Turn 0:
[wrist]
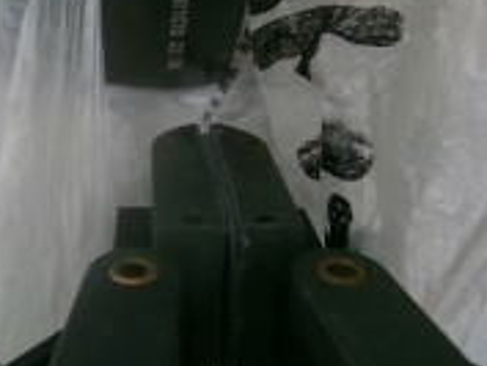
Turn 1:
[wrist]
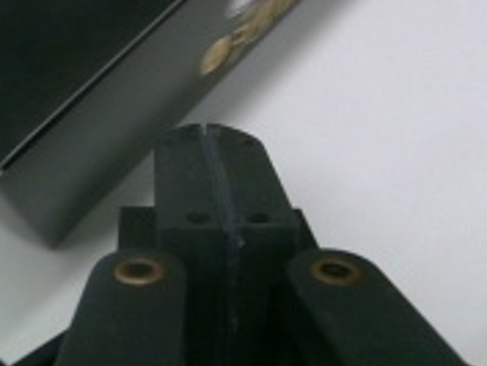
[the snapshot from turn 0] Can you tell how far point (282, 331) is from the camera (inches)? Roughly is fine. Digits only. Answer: 3
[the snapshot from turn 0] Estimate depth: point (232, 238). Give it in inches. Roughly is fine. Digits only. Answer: 3
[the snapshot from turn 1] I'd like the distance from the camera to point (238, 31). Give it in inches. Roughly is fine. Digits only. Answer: 6
